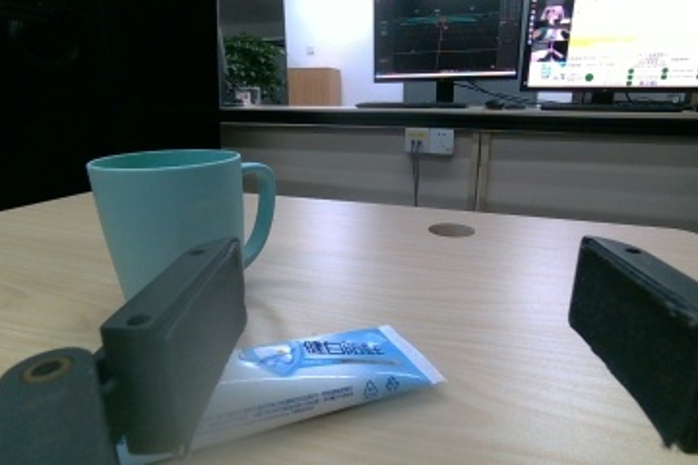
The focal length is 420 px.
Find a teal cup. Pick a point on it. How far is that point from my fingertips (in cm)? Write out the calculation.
Where the fingertips would meet: pixel (404, 256), depth ≈ 11.2 cm
Teal cup: pixel (167, 192), depth ≈ 22.6 cm
Ahead = object depth − fingertip depth = 22.6 − 11.2 = 11.4 cm
Right of the fingertips ≈ -11.8 cm
Down from the fingertips ≈ -2.8 cm
Straight-line distance = √(ahead² + right² + down²) = √(11.4² + (-11.8)² + (-2.8)²) = 16.6 cm
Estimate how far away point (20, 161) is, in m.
1.192
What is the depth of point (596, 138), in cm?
133.5
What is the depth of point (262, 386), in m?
0.173
